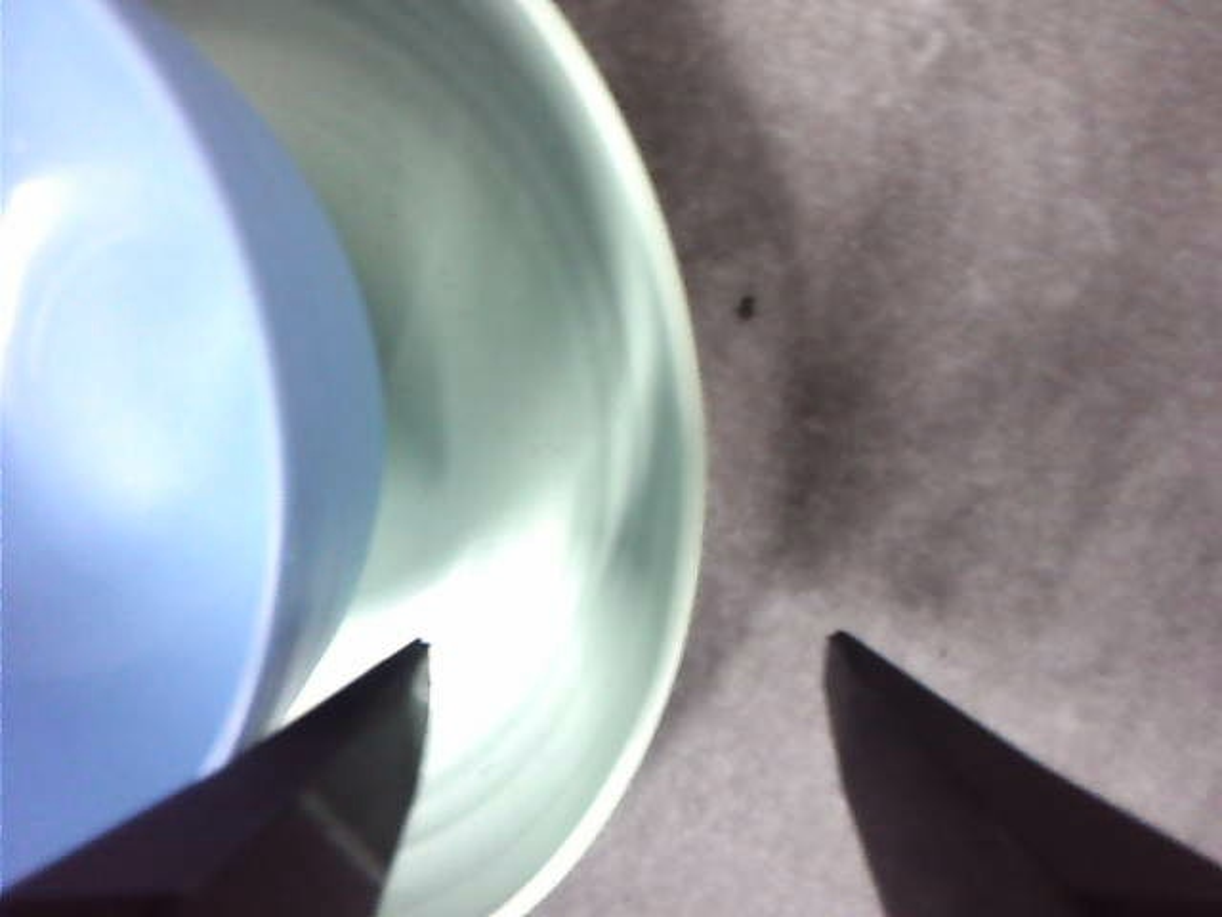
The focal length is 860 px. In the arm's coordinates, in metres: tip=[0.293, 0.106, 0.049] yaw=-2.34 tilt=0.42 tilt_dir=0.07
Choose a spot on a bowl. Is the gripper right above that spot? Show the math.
Bowl: at (193, 396)
Where the gripper would land: (635, 660)
Error right in the image ≈ -0.084 m
Error up in the image ≈ 0.037 m
Image right, in the arm's axes = (cos(yaw), sin(yaw)) = (cos(-2.34), sin(-2.34)) = (-0.696, -0.718)
Image up, in the arm's axes = (-sin(yaw), cos(yaw)) = (0.718, -0.696)
Move = error right × image right + error up × image up = -0.084 × (-0.696, -0.718) + 0.037 × (0.718, -0.696) = (0.085, 0.035) m
New position = tip + move = (0.293, 0.106) + (0.085, 0.035) = (0.378, 0.141) m
Length of the move = √(0.085² + 0.035²) = 0.092 m
Lined up (within 0.02 m)? 0.092 ≥ 0.02, so no
